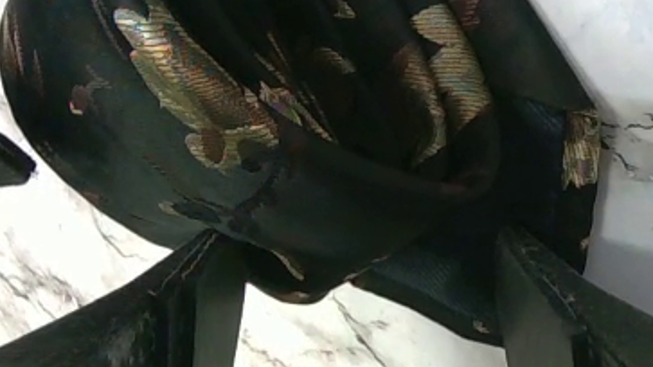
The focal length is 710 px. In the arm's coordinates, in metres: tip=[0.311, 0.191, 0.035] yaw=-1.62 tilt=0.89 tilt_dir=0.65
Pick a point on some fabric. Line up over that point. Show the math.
Fabric: at (270, 45)
Spot straight below the gripper: (366, 243)
Gap right in the picture ~ -0.006 m
Gap up in the picture ~ 0.043 m
Picture right, in the arm's axes = (cos(yaw), sin(yaw)) = (cos(-1.62), sin(-1.62)) = (-0.049, -0.999)
Picture up, in the arm's axes = (-sin(yaw), cos(yaw)) = (0.999, -0.049)
Move = gap right * picture right + gap up * picture up = -0.006 * (-0.049, -0.999) + 0.043 * (0.999, -0.049) = (0.043, 0.004) m
New position = tip + move = (0.311, 0.191) + (0.043, 0.004) = (0.354, 0.195) m
Length of the move = sqrt(0.043**2 + 0.004**2) = 0.043 m
Already lined up (within 0.02 m)? 0.043 >= 0.02, so no
